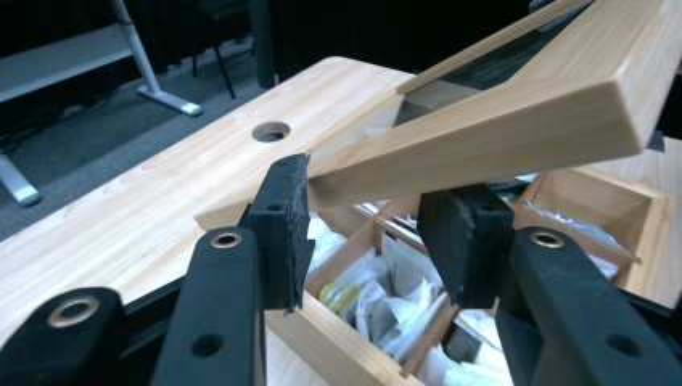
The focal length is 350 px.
- What is the depth value of the spot at (x=340, y=113)?
- 48.3 cm, roughly.
- Order the spot at (x=29, y=203) and the spot at (x=57, y=246) by distance to the camera: which is closest?
- Closer: the spot at (x=57, y=246)
- Distance of the spot at (x=119, y=108) from the lens?
- About 186.5 cm.
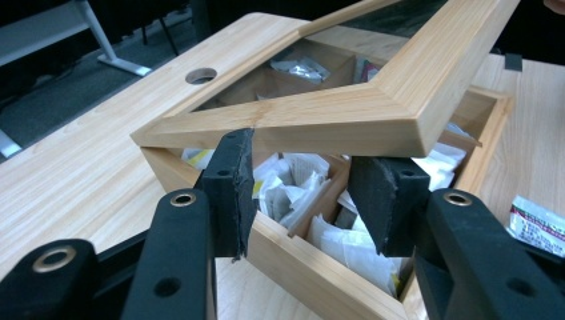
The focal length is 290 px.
- What is the depth value of the spot at (x=531, y=215)?
- 22.5 cm, roughly.
- Order the spot at (x=371, y=182) and the spot at (x=63, y=104) by distance to the camera: which is closest?
- Closer: the spot at (x=371, y=182)
- Distance of the spot at (x=309, y=68) from the lens?
- About 32.4 cm.
